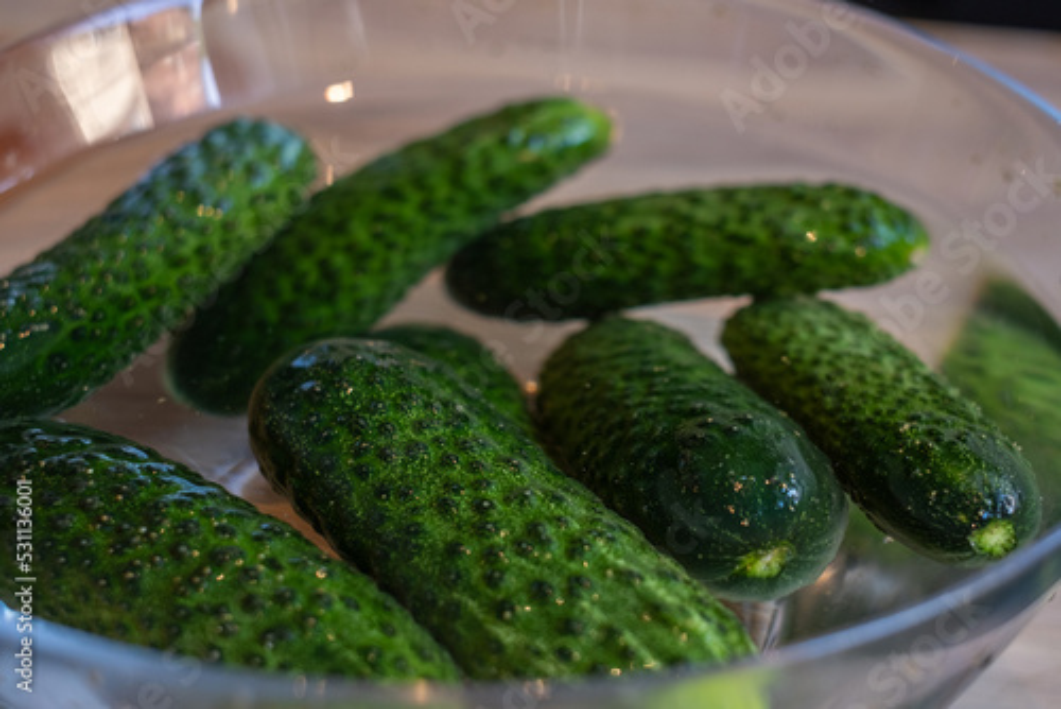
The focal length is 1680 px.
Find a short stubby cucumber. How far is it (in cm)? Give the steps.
Location: (472, 523)
Edges: (264, 378), (731, 659)
Span in pixels = sqrt((731 - 264)^2 + (659 - 378)^2) = 545 px
Actual span: about 9.3 cm
Depth = focal length * actual span / span in pixels = 1680 * 9.3 / 545 = 28.7 cm
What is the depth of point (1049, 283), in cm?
36.0
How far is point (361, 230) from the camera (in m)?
0.378
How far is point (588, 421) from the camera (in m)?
0.332
